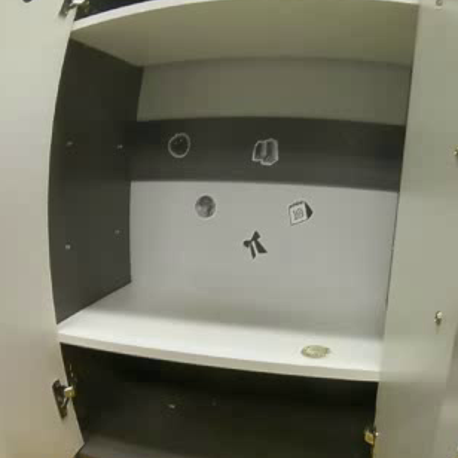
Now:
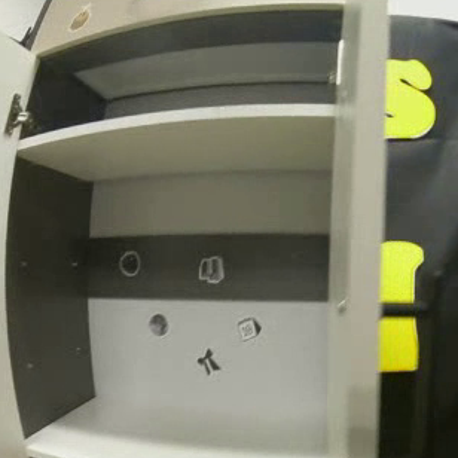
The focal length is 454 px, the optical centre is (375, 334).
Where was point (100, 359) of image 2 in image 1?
[139, 241]
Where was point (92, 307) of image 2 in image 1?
[135, 189]
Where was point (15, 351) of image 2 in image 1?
[53, 232]
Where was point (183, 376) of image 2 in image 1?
[227, 258]
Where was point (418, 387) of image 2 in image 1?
hidden
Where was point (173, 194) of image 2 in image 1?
[231, 80]
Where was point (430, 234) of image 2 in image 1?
out of view
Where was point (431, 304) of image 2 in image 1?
out of view
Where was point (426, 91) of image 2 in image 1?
out of view
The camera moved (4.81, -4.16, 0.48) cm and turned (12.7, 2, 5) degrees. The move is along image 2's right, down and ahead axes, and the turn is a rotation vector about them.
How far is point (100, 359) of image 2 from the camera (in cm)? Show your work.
In image 1: (139, 241)
Lens distortion: too large to triangulate
Depth ~ 71.5 cm
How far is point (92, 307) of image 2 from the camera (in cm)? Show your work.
In image 1: (135, 189)
Lens distortion: too large to triangulate
Depth ~ 69.4 cm
